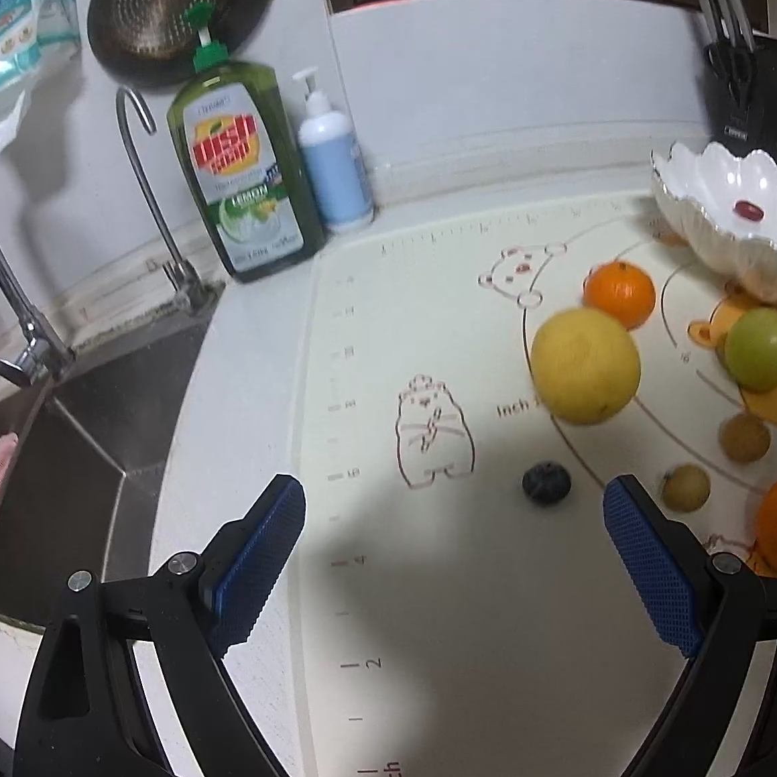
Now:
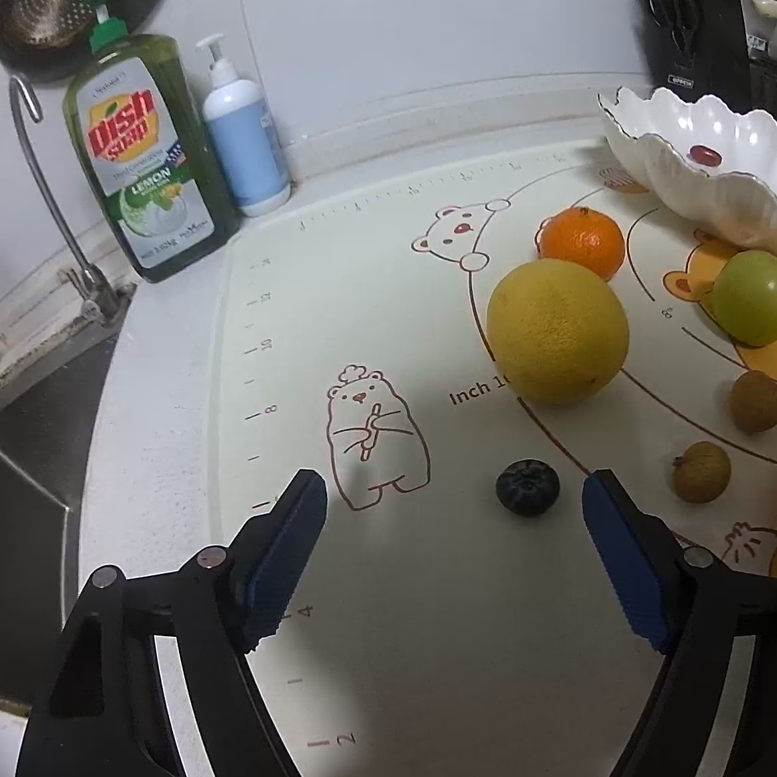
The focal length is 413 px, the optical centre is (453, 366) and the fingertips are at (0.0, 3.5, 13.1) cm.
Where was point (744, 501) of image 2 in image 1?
[720, 516]
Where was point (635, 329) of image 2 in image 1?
[650, 371]
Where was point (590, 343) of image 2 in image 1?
[605, 380]
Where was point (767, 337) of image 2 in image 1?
[769, 384]
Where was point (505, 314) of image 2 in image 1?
[544, 350]
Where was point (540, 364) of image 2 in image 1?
[566, 392]
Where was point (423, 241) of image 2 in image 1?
[488, 276]
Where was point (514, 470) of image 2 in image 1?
[538, 468]
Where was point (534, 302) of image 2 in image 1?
[566, 343]
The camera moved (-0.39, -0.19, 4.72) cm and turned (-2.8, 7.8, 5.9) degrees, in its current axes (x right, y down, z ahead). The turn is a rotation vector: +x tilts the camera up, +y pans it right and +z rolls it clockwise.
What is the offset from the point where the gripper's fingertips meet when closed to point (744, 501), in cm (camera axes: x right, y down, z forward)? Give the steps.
Match in image 1: (720, 516)
Lens distortion: large, but it has little effect on this depth
Without the rotation = (720, 516) rotated by (2.8, -7.8, -5.9) degrees = (655, 461)
Shift in x = 655 - 744 = -89 px
Pixels from centre = 655 - 453 = 202 px
Depth = (focal length × move right - pixels from centre × move ahead) / shift = (413 × (-0.39) - 202 × 4.72) / (-89) = (-161.07 - 953.44) / (-89) = -1114.51 / (-89) = 12.5 cm
Right of the camera ≈ 11.3 cm
Down from the camera ≈ 5.2 cm
Offset = (right, down, depth) - fingertips = (11.3, 5.2, 12.5) - (0.0, 3.5, 13.1) = (11.3, 1.7, -0.6) cm
Between the fingers? no
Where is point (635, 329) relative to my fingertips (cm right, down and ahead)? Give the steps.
Match in image 1: (650, 371)
Lens distortion: too large to triangulate
Estimated depth ≈ 19.4 cm
Right of the camera ≈ 9.2 cm
Down from the camera ≈ -1.9 cm
Offset = (right, down, depth) - fingertips = (9.2, -1.9, 19.4) - (0.0, 3.5, 13.1) = (9.2, -5.4, 6.3) cm
Between the fingers? no
